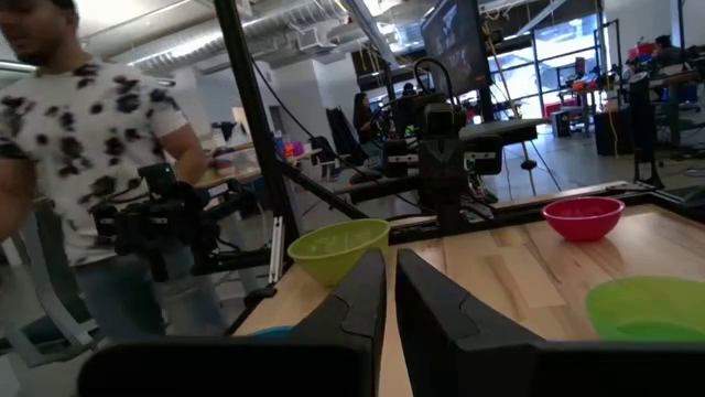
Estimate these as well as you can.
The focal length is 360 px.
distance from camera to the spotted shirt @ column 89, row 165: 0.87 m
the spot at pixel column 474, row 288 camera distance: 0.52 m
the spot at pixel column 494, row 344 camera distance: 0.06 m
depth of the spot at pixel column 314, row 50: 5.20 m
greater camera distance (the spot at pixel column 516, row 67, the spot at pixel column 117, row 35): the spot at pixel column 516, row 67
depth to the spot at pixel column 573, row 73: 4.68 m
